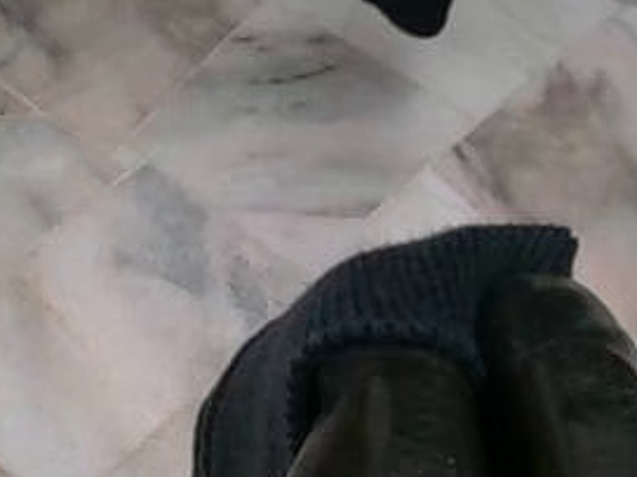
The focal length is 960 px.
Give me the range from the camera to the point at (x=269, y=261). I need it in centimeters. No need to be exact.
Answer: About 100 cm
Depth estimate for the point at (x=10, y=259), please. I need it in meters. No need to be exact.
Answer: About 1.01 m
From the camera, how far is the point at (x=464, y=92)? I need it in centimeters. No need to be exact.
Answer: About 116 cm
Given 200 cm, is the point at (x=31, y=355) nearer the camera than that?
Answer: Yes
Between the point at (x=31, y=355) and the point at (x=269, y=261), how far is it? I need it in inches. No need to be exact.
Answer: About 10 in
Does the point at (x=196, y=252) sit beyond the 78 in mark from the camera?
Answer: No
